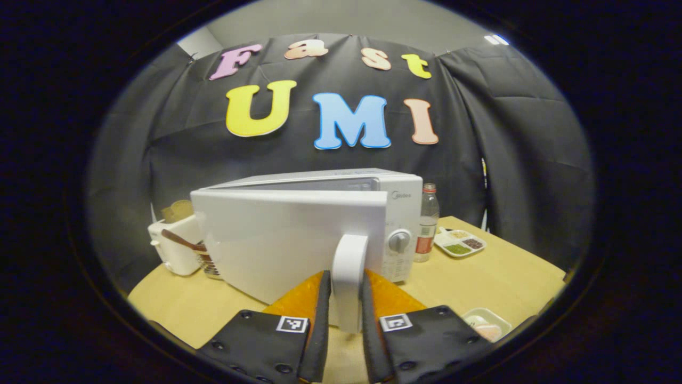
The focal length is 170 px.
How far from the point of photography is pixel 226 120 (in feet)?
1.87

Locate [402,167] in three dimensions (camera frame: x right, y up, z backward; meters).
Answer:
(0.299, 0.151, -0.784)

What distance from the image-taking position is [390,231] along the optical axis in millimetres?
277

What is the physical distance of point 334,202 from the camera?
134 mm

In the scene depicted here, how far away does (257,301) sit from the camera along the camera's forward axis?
268mm

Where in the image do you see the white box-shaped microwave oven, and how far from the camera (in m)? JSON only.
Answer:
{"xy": [298, 234], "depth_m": 0.148}

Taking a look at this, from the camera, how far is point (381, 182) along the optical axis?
25.2 centimetres

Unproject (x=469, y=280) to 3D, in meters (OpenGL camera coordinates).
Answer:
(0.317, -0.242, -0.279)

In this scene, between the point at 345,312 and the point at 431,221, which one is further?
the point at 431,221

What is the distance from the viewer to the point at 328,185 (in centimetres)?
25.7

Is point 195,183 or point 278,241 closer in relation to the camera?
point 278,241

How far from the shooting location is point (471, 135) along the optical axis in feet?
2.59

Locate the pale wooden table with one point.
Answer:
(495,277)

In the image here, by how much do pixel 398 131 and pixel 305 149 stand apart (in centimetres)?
47.1

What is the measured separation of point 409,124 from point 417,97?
24.7 centimetres

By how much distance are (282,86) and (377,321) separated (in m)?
0.92

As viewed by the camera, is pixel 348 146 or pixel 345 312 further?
pixel 348 146

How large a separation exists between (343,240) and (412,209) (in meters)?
0.18

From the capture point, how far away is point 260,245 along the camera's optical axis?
170 mm
